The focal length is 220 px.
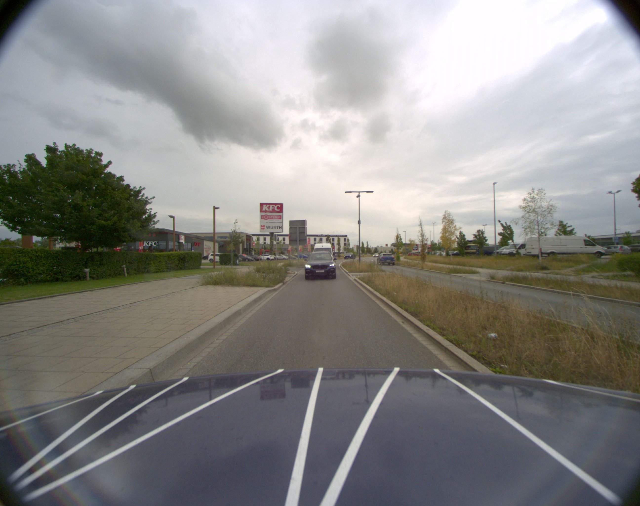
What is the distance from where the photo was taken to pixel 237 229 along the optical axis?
29616 millimetres

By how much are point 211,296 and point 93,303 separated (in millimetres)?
3099

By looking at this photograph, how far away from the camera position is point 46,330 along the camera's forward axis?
427 cm

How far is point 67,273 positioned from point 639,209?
2122cm

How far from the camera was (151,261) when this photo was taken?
48.8ft

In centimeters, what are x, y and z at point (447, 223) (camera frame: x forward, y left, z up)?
(3176, -1784, 453)

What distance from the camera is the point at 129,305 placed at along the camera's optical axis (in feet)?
21.1

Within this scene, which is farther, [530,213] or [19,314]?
[530,213]

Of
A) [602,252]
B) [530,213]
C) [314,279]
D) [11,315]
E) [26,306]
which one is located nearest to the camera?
[11,315]

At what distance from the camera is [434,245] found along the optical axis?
66.7 metres

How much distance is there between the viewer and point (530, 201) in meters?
19.0

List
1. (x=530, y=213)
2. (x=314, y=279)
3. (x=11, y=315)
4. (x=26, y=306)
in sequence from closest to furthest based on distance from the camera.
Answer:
(x=11, y=315), (x=26, y=306), (x=314, y=279), (x=530, y=213)

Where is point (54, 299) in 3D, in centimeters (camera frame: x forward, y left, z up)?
(673, 799, -130)

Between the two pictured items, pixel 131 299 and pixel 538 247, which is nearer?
pixel 131 299

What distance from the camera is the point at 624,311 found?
640cm

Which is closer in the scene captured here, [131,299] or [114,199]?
[131,299]

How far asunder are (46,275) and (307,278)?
11175 mm

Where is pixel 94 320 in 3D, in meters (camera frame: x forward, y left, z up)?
(4.93, 4.98, -1.42)

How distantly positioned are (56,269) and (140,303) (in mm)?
6548

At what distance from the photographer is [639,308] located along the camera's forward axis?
21.0 feet

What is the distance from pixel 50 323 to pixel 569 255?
38.4m

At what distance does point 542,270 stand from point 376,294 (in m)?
17.4

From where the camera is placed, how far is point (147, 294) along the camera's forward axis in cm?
802
